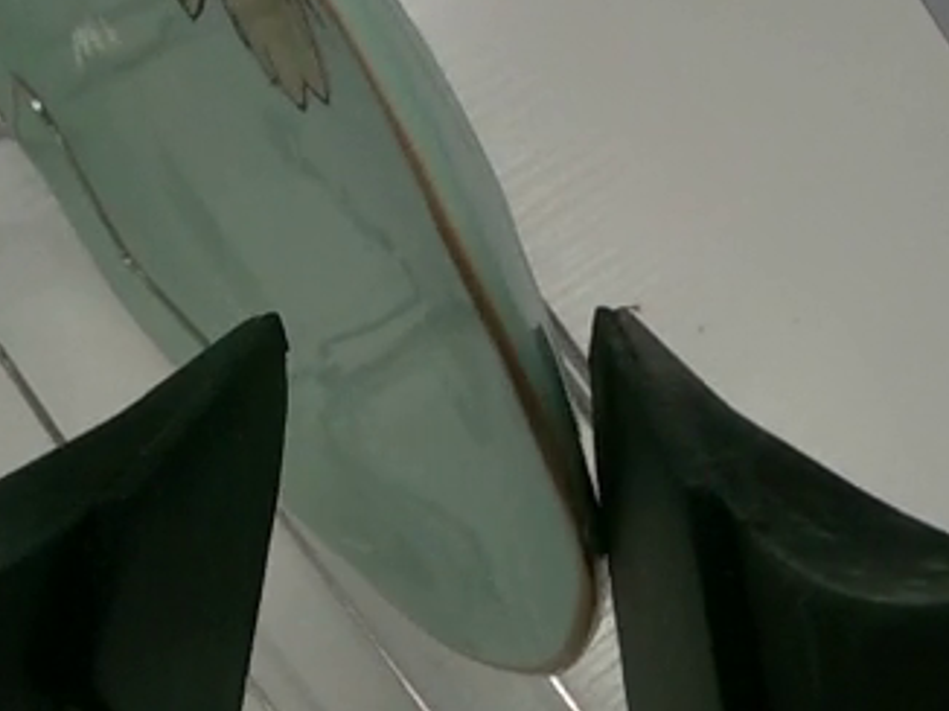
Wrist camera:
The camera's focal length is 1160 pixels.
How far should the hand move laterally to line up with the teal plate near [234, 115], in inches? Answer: Left: 1.3 inches.
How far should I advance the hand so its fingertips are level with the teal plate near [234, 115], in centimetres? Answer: 4.7 centimetres.
